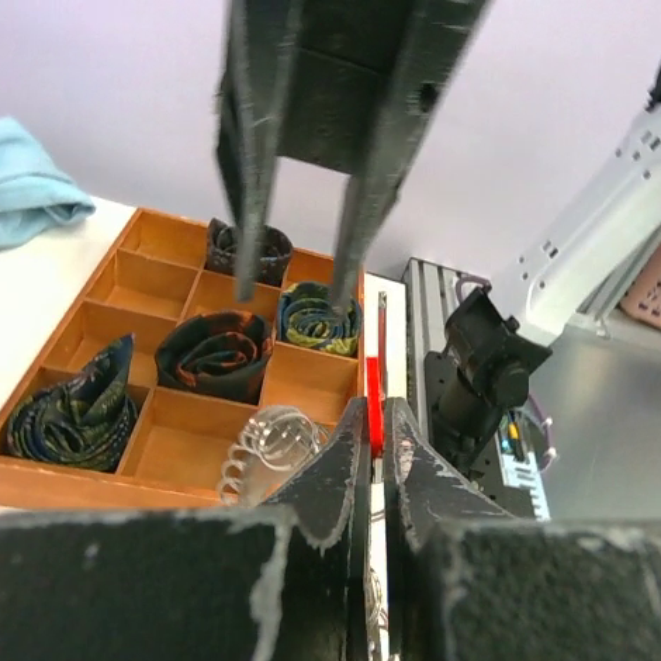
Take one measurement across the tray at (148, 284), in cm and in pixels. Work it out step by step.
Real span ≈ 16.5 cm
Edges: (52, 335), (227, 452)
Span in pixels = sqrt((227 - 52)^2 + (452 - 335)^2) = 211 px
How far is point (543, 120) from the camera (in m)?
0.672
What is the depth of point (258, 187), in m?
0.176
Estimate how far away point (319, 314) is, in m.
0.563
